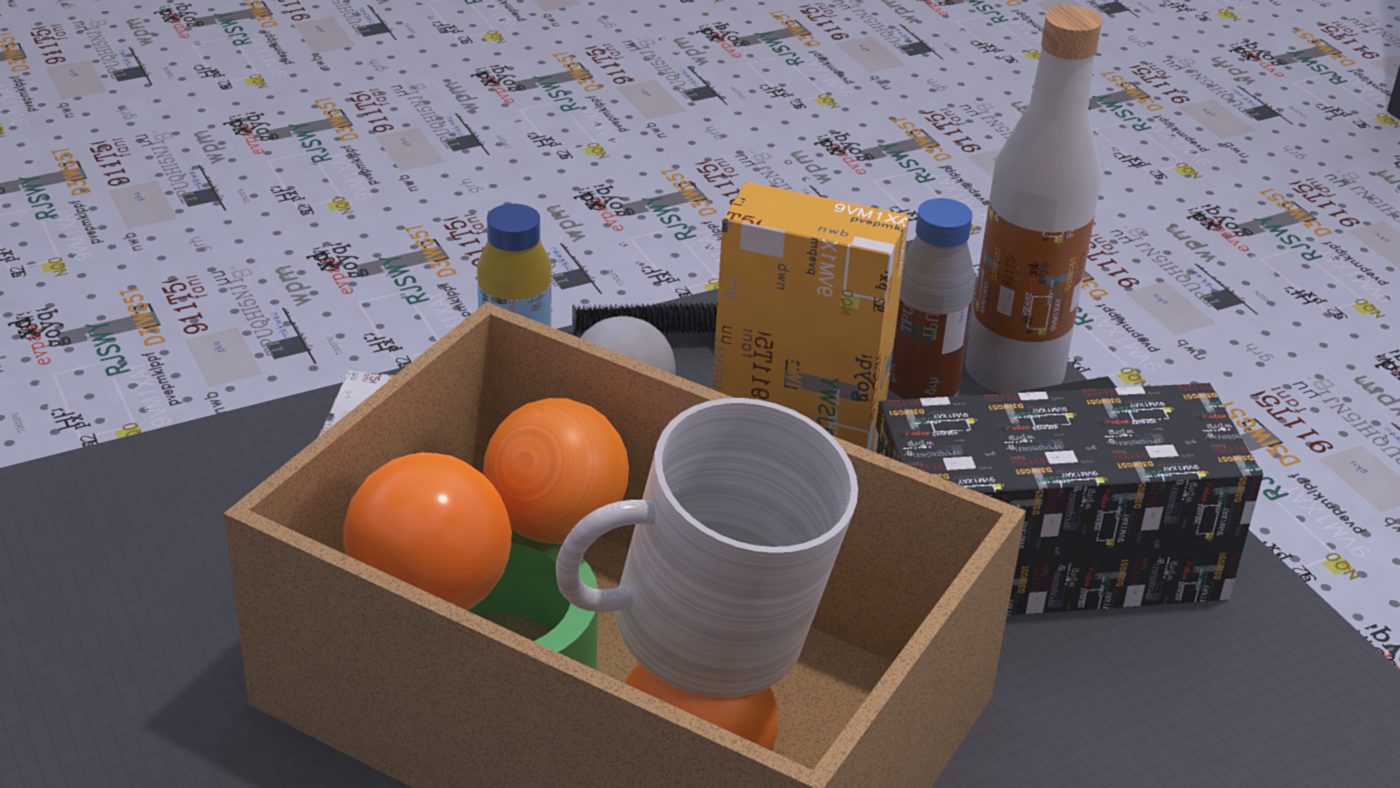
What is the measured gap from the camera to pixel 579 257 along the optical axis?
2.473 meters

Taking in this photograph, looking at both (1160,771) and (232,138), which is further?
(232,138)

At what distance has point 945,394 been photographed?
115.4cm

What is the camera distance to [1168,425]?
1.030 metres

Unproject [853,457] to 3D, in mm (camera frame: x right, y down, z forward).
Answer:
(72, 30, 946)

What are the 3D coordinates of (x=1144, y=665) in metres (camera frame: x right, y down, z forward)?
(0.223, 0.136, 1.012)

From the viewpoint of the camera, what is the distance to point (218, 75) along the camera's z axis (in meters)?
2.802

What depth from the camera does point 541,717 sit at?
0.848m

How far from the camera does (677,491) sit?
0.898 metres

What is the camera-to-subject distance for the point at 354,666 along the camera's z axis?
90.1 centimetres

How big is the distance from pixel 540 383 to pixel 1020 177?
293mm

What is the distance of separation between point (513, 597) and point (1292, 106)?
2137 millimetres

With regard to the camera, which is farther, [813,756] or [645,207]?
[645,207]

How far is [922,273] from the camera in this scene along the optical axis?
1.108 metres

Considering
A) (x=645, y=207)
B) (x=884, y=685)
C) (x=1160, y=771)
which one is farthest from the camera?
(x=645, y=207)

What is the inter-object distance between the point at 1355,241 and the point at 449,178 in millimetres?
1167

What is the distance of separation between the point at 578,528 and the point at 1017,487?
0.257 m
